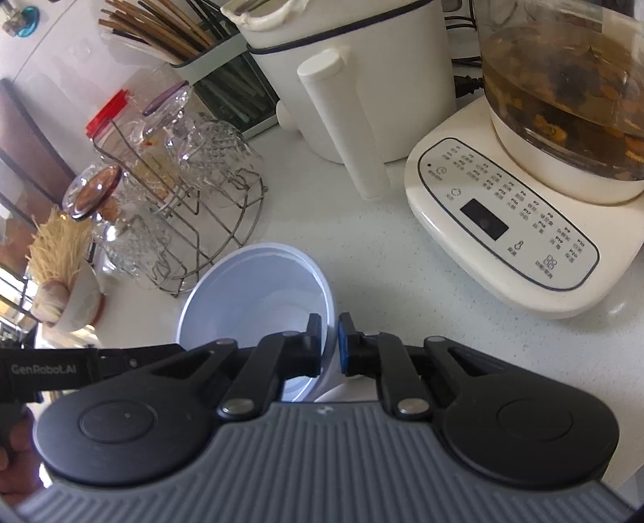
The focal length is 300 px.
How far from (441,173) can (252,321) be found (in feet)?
0.525

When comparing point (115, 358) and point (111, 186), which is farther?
point (111, 186)

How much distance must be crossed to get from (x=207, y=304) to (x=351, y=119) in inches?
5.69

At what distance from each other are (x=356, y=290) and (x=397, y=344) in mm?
117

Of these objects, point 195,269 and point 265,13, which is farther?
point 195,269

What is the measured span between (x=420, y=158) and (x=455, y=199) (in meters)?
0.045

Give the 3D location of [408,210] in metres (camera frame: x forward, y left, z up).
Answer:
(0.223, -0.063, 0.030)

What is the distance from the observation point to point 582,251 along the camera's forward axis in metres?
0.121

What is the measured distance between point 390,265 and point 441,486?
17.7 cm

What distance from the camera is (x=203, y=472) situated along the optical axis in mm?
36

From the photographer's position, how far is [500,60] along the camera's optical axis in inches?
4.96

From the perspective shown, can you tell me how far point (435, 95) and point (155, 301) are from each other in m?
0.338

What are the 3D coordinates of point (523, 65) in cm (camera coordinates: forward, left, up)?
(10.9, -10.4, 9.7)

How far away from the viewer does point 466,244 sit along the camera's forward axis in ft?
0.509

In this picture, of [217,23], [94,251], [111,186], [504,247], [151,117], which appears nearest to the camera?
[504,247]

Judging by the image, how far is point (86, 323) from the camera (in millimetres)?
294

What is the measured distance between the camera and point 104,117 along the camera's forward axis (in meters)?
0.292

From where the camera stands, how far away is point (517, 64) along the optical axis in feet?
0.374

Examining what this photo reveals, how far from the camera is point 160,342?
0.827ft

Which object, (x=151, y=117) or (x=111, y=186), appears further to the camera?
(x=151, y=117)

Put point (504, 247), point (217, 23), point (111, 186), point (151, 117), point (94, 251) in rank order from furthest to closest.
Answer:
point (94, 251) > point (217, 23) > point (151, 117) > point (111, 186) > point (504, 247)

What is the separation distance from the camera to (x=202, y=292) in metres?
0.179

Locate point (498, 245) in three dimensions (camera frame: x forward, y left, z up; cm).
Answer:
(14.6, -9.6, 0.2)
